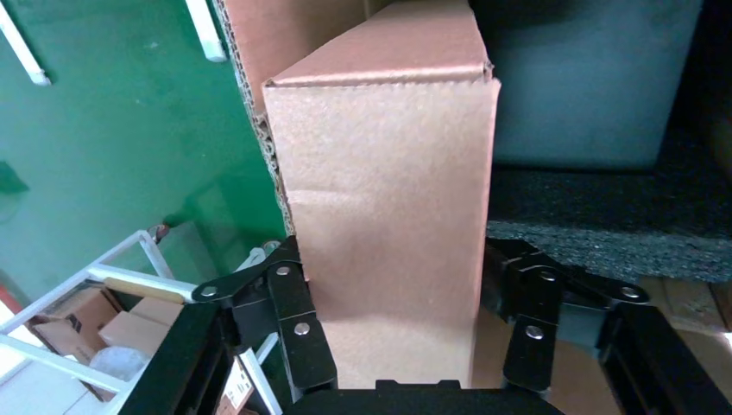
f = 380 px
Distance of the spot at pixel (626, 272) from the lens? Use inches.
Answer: 11.8 inches or so.
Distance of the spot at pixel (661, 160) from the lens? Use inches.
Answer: 13.7 inches or so.
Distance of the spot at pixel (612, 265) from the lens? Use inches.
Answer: 11.8 inches or so.
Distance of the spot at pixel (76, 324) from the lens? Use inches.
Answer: 51.0 inches or so.
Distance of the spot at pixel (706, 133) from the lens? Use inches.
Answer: 13.8 inches or so.
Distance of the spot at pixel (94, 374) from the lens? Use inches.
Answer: 40.1 inches or so.
